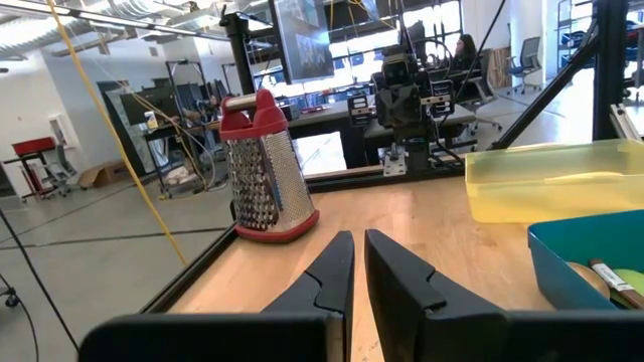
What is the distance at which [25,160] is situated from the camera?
4.447 meters

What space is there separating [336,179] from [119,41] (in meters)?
5.065

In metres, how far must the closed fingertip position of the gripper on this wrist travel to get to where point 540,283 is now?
0.291

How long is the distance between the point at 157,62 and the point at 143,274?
12.143 feet

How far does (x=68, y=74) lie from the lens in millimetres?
4620

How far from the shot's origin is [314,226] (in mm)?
585

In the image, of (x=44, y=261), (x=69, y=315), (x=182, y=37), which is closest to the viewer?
(x=69, y=315)

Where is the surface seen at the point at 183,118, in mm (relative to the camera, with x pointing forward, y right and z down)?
(3958, -1720, -805)

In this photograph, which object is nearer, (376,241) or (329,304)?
(329,304)

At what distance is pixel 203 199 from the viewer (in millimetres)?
3546

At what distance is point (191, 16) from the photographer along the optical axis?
4446 mm

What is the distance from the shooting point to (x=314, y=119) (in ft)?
3.633

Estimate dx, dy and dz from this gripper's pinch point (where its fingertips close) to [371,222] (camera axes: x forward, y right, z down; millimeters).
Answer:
(443, 70, 46)

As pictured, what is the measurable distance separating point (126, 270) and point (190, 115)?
7.552ft

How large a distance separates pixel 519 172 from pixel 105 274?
268.6 centimetres

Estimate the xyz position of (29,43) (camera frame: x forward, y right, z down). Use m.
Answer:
(4.305, -3.933, -1.873)

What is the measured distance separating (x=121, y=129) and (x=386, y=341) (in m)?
4.863

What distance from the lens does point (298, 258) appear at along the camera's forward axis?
488 mm

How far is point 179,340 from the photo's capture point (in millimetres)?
36

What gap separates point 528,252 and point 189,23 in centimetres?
535.3

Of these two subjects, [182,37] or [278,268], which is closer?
[278,268]

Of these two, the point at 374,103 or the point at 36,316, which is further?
the point at 36,316

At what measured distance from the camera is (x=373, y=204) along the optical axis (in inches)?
24.74

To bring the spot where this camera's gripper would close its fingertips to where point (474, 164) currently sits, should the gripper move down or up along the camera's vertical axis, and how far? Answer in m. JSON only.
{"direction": "up", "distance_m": 0.056}

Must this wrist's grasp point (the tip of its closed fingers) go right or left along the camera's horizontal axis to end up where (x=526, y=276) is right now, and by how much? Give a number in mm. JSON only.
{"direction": "right", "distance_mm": 212}

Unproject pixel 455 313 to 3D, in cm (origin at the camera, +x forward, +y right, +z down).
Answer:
(5.6, 2.3, 2.3)

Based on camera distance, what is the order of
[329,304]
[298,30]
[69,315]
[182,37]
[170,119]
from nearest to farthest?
[329,304] < [298,30] < [69,315] < [170,119] < [182,37]
